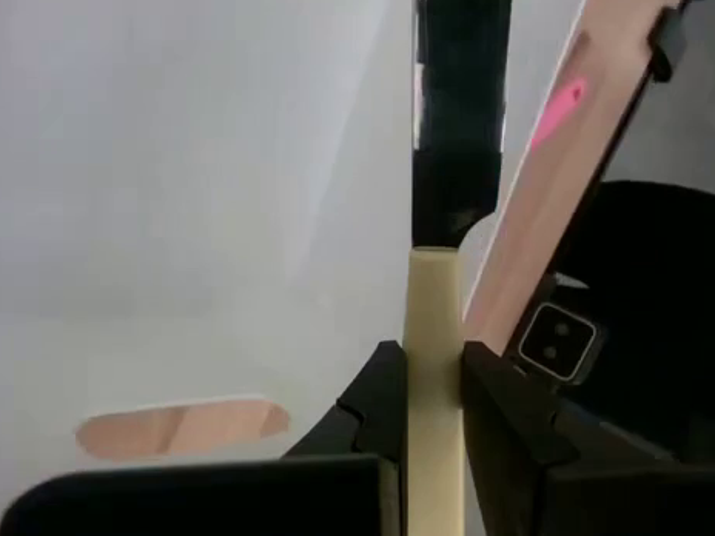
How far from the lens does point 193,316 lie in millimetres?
190

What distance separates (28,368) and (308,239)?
105 millimetres

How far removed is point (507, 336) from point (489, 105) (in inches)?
11.44

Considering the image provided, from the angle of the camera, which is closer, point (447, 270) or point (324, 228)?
point (447, 270)

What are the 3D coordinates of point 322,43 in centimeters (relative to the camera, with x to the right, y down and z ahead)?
(-1.2, -8.0, 17.9)

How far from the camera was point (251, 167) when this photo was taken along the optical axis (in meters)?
0.181

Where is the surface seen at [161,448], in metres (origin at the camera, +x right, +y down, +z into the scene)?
(-0.080, 0.074, 0.207)

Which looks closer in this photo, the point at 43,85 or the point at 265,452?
the point at 43,85

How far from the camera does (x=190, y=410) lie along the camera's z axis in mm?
208

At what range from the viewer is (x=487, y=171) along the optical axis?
93 millimetres

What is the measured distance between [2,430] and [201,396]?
0.215ft

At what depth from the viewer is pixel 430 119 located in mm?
91

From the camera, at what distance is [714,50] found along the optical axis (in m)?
2.196

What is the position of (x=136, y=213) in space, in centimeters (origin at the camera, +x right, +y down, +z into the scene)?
(-7.0, -1.7, 16.4)

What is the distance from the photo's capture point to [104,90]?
0.146 meters

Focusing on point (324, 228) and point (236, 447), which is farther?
point (236, 447)

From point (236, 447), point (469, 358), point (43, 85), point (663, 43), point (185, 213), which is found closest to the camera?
point (469, 358)

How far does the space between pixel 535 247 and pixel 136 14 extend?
0.270 metres

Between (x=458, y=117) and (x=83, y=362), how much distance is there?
0.150 m

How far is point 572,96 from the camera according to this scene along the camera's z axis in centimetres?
25.3

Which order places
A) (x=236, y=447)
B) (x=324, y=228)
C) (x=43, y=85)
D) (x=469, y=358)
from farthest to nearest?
(x=236, y=447) → (x=324, y=228) → (x=43, y=85) → (x=469, y=358)

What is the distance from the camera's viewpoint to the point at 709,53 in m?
2.181

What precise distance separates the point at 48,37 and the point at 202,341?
11.0 cm
